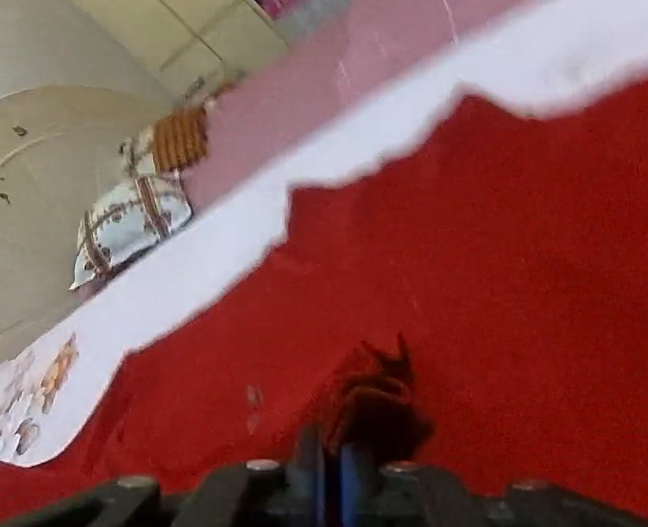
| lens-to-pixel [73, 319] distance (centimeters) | 57 |
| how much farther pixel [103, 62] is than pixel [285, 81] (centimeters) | 58 |
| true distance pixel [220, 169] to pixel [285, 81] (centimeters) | 38 |
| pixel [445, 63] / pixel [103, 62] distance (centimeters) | 233 |
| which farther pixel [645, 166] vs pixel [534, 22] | pixel [534, 22] |
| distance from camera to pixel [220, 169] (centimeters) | 157 |
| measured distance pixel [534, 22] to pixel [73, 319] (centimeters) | 50 |
